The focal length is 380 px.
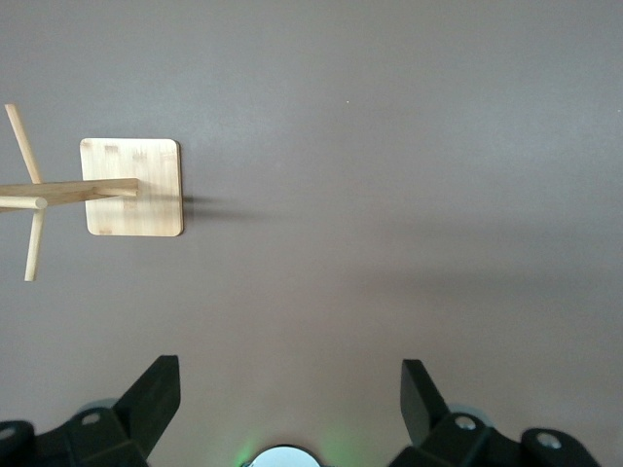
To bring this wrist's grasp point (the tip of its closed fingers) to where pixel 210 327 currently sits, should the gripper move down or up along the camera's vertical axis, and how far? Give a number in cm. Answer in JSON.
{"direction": "down", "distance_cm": 9.8}

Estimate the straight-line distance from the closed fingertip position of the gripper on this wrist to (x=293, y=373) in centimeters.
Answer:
55.6

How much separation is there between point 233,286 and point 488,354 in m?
0.47

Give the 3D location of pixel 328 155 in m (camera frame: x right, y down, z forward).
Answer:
(0.023, -0.135, 0.619)

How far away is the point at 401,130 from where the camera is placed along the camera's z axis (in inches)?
24.04

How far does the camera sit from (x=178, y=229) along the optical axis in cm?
63.5

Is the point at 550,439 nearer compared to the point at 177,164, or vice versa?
the point at 550,439

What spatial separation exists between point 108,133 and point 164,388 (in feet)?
1.97

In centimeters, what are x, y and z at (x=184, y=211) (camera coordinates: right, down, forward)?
(-22.0, -4.4, 63.7)

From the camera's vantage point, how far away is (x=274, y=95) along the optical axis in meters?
0.60

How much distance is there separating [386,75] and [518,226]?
1.096 feet

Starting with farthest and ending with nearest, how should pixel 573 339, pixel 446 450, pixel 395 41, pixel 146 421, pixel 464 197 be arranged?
pixel 573 339, pixel 464 197, pixel 395 41, pixel 146 421, pixel 446 450

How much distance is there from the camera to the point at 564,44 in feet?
1.92

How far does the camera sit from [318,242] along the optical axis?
644mm

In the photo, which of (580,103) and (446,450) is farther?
(580,103)

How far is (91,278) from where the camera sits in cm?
66.0

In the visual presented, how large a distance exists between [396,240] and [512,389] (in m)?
0.36

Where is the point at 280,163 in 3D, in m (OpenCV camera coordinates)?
(-0.055, -0.121, 0.622)

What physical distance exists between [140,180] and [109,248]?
136 millimetres

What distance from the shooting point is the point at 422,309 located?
2.178 ft

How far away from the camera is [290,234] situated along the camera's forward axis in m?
0.64

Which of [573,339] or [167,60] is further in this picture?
[573,339]

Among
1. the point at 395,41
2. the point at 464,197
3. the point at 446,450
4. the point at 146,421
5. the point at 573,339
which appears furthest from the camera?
the point at 573,339

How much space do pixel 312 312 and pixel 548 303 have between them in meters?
0.42

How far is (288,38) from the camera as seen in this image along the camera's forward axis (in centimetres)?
58.7

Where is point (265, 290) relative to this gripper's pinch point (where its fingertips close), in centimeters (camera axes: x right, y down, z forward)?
(-7.6, 3.0, 49.6)

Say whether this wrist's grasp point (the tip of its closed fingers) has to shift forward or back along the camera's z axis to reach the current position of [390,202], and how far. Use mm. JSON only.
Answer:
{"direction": "forward", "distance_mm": 467}
